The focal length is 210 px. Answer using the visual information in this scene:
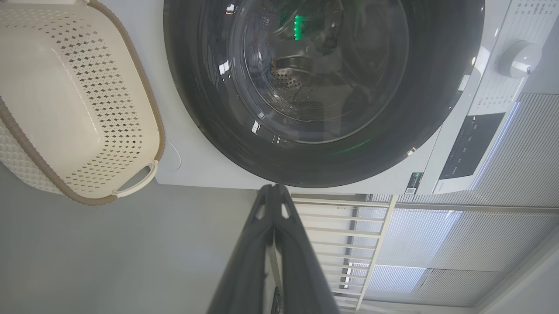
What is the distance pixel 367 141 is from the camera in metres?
0.39

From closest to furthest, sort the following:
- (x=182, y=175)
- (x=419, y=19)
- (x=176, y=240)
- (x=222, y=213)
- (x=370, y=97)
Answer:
(x=419, y=19), (x=370, y=97), (x=182, y=175), (x=176, y=240), (x=222, y=213)

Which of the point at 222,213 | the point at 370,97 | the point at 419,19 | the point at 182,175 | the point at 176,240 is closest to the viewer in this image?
the point at 419,19

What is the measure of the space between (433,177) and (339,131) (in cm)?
21.7

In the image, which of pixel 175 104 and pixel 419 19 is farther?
pixel 175 104

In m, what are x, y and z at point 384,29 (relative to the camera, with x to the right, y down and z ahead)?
(0.167, -0.196, 0.335)

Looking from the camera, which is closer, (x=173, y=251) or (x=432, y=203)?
(x=173, y=251)

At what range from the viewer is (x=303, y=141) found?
434 mm

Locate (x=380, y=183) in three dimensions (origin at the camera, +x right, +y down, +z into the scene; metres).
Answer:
(0.217, 0.070, 0.461)

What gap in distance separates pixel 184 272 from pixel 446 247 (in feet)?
4.99

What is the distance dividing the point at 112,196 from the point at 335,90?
0.43m

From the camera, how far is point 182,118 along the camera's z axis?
45.8cm

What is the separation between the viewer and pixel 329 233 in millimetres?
1561

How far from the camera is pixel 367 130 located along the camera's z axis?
39.5 cm

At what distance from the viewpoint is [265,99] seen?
43.6 centimetres

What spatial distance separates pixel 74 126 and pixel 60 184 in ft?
0.67

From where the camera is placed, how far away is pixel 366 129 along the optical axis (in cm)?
39.6

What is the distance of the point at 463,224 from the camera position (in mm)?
1197

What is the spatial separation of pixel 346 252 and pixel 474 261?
81.1cm

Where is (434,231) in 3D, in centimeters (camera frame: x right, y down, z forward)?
(94.0, 49.0, 127.4)

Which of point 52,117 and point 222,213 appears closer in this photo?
point 52,117

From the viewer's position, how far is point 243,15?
1.158ft

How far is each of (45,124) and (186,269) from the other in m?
0.62
